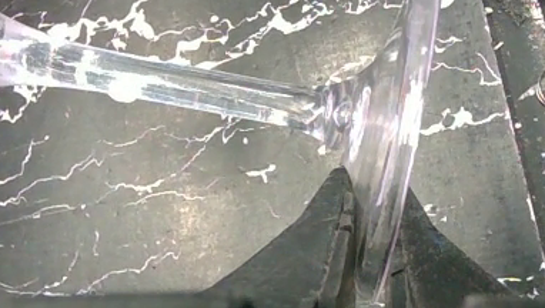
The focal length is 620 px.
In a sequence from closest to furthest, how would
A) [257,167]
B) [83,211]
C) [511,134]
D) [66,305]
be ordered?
[66,305], [511,134], [257,167], [83,211]

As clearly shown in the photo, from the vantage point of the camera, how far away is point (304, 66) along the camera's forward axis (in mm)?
329

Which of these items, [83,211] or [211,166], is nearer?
[211,166]

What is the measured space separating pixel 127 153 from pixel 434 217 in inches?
6.84

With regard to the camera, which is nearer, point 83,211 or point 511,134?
point 511,134

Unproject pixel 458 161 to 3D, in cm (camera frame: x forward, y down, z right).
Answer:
(29.6, 0.4, 9.2)

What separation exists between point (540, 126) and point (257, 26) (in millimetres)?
160

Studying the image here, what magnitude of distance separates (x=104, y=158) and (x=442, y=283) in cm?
30.9

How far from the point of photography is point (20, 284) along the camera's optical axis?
0.377m

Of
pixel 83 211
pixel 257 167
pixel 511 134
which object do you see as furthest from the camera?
pixel 83 211

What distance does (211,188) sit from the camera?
0.342m

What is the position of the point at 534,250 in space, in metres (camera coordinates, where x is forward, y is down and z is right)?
(0.280, 0.046, 0.124)

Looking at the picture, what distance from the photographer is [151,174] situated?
35.5 cm

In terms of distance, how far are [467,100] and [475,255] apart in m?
0.077

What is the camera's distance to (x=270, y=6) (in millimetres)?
341

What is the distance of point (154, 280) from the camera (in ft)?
1.141

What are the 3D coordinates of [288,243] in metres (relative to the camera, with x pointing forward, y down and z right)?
(0.100, 0.014, 0.003)

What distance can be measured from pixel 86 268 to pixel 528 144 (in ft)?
0.807

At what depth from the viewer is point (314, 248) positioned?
0.317 ft

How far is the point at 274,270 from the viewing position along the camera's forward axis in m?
0.089

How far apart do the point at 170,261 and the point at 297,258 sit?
0.862 feet

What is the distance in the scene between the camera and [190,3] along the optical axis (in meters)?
0.359
